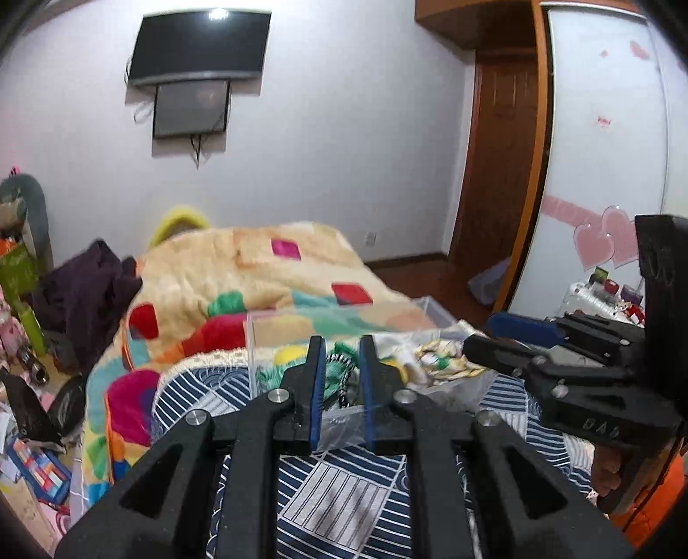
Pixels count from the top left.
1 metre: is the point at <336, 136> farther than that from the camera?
Yep.
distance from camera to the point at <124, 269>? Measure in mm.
571 millimetres.
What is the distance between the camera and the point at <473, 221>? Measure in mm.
2048 millimetres.
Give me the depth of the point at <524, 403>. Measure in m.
0.275 metres.
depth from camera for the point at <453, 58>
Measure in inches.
61.1 inches.
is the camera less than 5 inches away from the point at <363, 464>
Nope.
